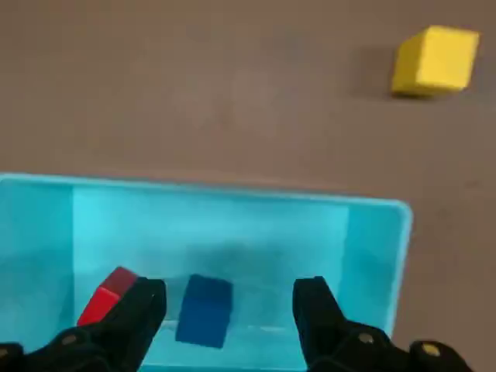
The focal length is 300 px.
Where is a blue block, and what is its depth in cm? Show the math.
Pixel: (204, 309)
Opposite edges: (199, 345), (212, 277)
Size in the image = sqrt((212 - 199)**2 + (345 - 277)**2) = 69 px
Real size ~ 6.9 cm
Distance from the camera = focal length * real size / size in the image = 300 * 6.9 / 69 = 30.0 cm
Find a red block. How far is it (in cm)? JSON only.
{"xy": [107, 297], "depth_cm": 27.7}
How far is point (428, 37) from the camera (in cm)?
26.6
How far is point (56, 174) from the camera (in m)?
0.308
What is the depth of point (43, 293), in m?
0.279
